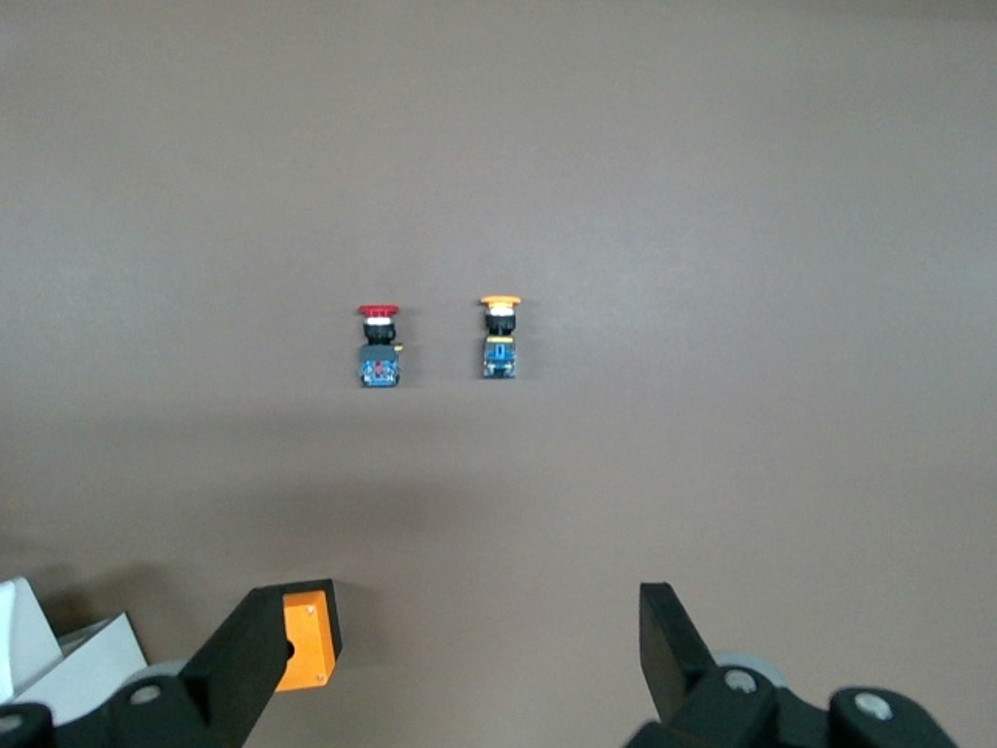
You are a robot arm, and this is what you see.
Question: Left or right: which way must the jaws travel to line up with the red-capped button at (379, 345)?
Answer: Left, as far as I can tell.

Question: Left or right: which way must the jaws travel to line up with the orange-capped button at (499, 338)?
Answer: Right, as far as I can tell.

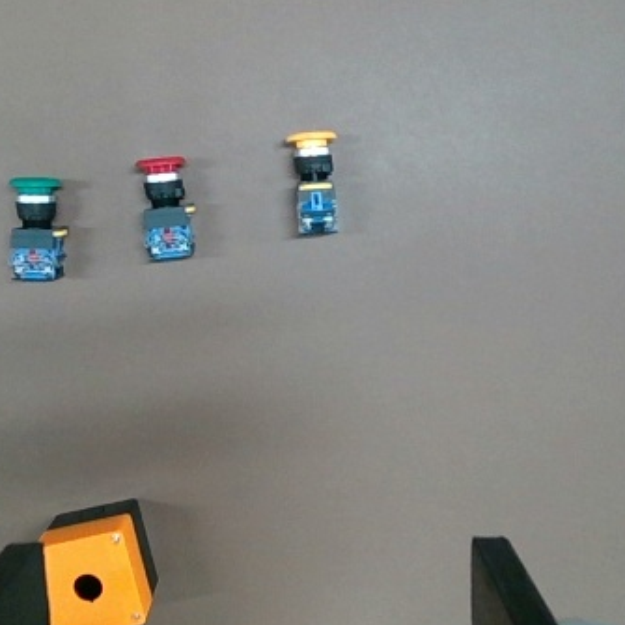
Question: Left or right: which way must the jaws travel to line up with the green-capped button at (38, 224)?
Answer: Left, as far as I can tell.

